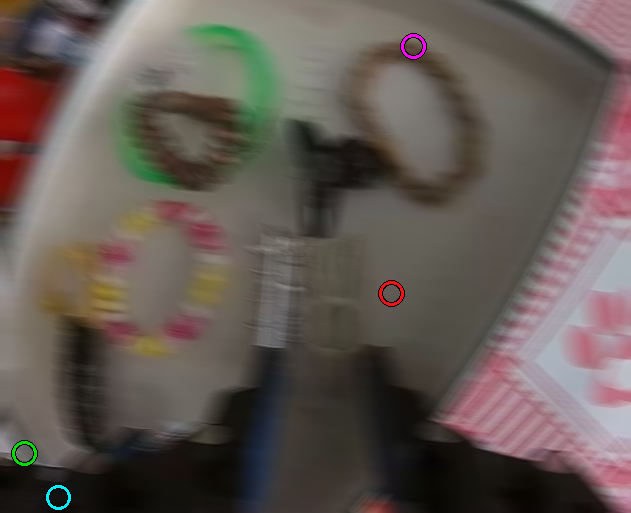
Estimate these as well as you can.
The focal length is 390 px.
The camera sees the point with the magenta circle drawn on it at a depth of 129 mm.
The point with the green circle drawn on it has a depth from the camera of 158 mm.
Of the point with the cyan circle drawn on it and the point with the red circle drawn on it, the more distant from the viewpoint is the point with the red circle drawn on it.
